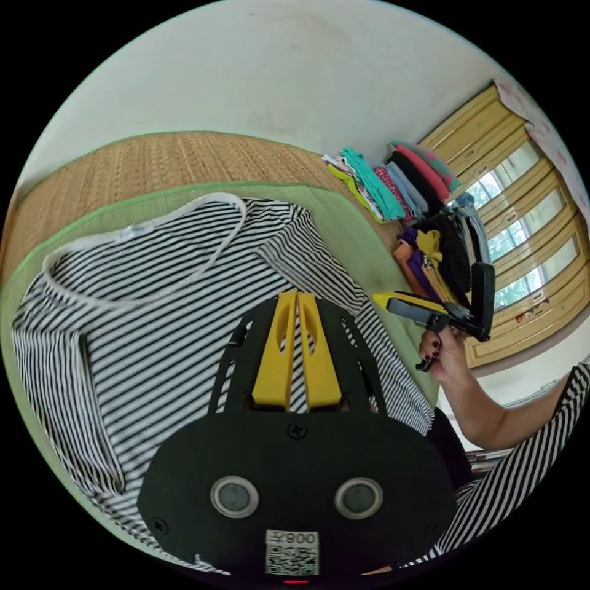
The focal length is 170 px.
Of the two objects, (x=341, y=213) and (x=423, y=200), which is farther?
(x=423, y=200)

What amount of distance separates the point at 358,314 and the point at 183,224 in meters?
0.308

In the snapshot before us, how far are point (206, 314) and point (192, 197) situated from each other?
19.3 cm

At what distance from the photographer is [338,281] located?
29.3 centimetres

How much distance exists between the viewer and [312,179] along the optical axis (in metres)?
0.439

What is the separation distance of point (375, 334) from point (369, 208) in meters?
0.492

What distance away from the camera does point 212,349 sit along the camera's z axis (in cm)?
16.3

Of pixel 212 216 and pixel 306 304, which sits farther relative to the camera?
pixel 212 216

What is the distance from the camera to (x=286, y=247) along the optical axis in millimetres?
265

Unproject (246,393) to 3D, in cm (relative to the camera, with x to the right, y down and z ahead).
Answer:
(-2.1, 3.8, 6.3)

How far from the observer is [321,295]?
0.266 metres

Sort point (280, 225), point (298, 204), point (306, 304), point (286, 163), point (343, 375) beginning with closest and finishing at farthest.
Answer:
point (343, 375)
point (306, 304)
point (280, 225)
point (298, 204)
point (286, 163)

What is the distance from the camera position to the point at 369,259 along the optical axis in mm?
397

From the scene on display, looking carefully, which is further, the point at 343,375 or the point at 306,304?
the point at 306,304

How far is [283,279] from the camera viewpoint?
24.1 centimetres

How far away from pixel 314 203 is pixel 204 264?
12.07 inches

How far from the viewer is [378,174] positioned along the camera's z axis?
2.319ft

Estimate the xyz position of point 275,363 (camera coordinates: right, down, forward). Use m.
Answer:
(-0.010, 0.029, 0.075)

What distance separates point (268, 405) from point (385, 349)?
0.986 ft

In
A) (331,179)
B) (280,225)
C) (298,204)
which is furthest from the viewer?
(331,179)

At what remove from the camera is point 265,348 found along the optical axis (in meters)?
0.082

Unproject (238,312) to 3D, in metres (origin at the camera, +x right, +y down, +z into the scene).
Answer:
(-0.069, 0.014, 0.192)

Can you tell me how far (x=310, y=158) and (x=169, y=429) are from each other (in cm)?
79.6
